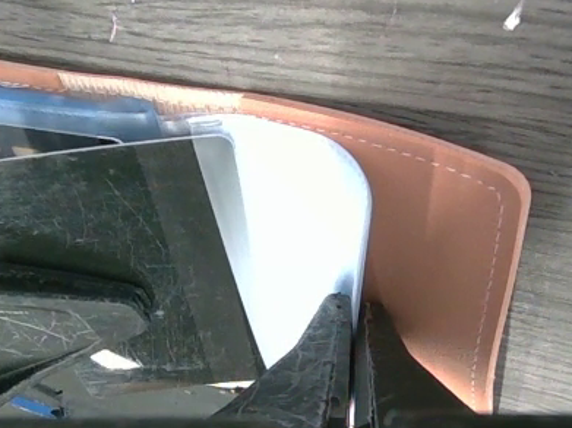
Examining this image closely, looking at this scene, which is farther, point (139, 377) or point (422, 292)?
point (139, 377)

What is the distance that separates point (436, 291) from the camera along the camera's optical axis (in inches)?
5.25

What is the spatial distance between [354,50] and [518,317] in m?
0.068

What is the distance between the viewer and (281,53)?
0.118m

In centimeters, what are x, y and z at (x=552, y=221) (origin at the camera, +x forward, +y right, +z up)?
(11.3, 5.0, -0.1)

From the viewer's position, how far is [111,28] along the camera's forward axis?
13.2cm

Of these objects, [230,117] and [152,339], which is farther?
[152,339]

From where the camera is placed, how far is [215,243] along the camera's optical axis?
15.3 cm

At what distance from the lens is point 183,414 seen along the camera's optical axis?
0.234m

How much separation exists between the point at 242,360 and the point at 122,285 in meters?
0.040

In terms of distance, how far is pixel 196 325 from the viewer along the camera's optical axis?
17.1 cm

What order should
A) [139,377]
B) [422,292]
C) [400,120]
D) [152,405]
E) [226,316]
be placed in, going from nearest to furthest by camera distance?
[400,120] < [422,292] < [226,316] < [139,377] < [152,405]

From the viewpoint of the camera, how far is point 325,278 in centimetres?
14.7

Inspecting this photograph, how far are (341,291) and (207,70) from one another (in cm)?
5.7

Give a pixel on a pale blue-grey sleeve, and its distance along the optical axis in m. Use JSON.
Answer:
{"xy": [307, 221], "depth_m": 0.139}

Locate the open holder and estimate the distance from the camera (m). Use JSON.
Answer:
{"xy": [446, 243], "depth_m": 0.125}

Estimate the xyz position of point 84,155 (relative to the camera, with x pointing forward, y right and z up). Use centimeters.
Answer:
(14.1, -4.2, 1.2)

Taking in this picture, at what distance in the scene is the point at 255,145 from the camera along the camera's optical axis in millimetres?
132
